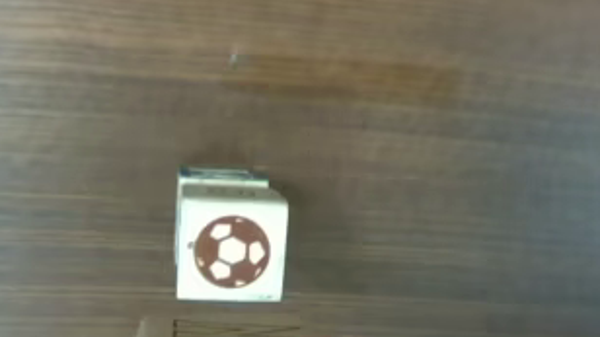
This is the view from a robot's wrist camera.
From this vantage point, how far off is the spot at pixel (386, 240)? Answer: Roughly 25.1 cm.
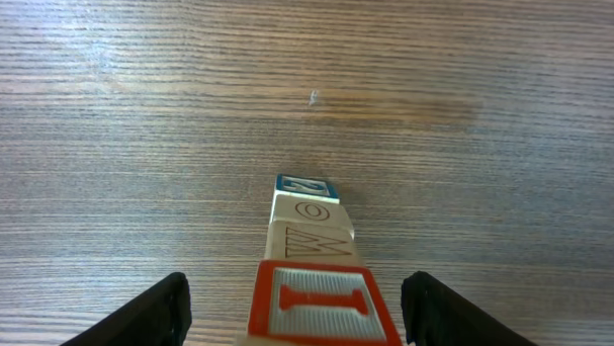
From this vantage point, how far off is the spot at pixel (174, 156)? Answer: Roughly 16.9 cm.
